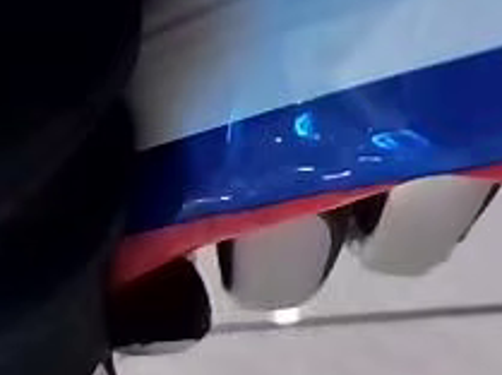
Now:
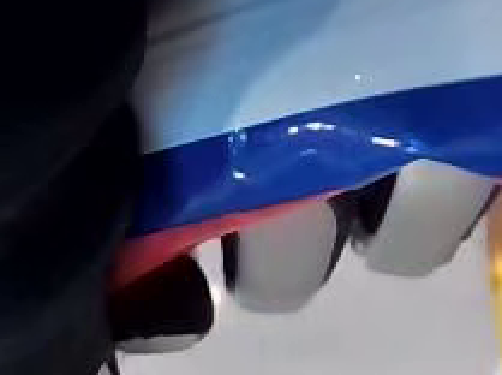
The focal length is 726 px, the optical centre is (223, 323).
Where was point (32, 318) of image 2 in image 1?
on the gripper
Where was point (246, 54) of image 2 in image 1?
moved
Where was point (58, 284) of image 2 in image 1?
on the gripper
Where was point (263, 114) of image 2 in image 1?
moved
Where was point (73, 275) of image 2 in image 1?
on the gripper
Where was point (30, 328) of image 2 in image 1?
on the gripper
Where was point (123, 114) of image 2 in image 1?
on the gripper
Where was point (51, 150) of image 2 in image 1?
on the gripper
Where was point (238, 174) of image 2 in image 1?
on the gripper
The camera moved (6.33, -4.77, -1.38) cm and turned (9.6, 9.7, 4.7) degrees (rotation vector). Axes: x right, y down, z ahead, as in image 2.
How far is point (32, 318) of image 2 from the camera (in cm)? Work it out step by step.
Same point in image 1: it moves with the camera, so can't triangulate
Depth by eye ≈ 6.9 cm
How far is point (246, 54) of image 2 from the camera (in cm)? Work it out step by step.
Same point in image 1: it moved, so can't triangulate
Depth by eye ≈ 6.4 cm
